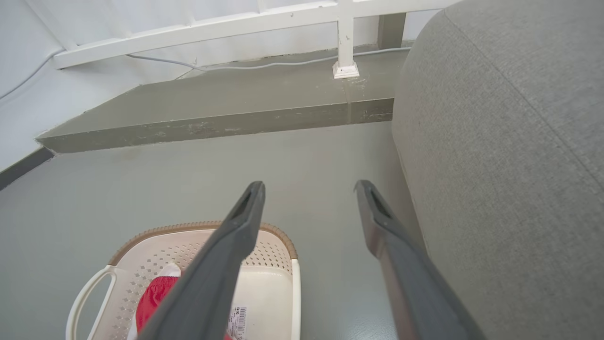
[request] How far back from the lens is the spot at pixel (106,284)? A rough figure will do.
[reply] 45 centimetres
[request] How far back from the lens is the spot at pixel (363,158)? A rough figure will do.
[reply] 56 centimetres
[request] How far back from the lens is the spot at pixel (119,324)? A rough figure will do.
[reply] 32 centimetres
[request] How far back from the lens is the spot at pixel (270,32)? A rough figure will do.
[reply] 81 centimetres
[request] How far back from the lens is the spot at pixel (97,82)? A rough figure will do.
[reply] 75 centimetres
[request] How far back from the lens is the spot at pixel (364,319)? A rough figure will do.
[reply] 35 centimetres
